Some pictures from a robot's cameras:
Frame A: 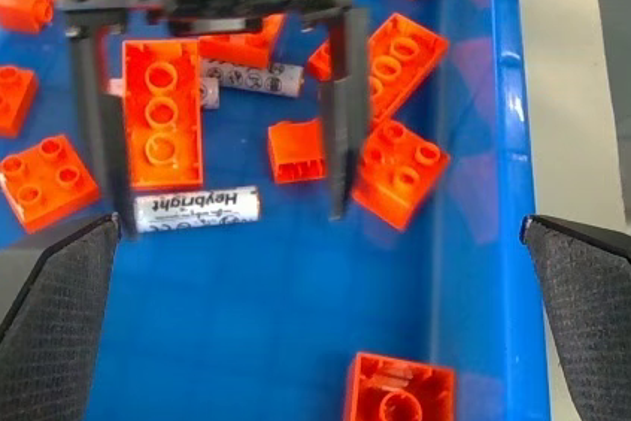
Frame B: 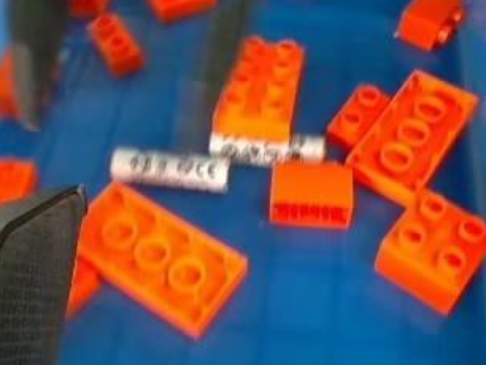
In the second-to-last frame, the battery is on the left.
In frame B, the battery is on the left.
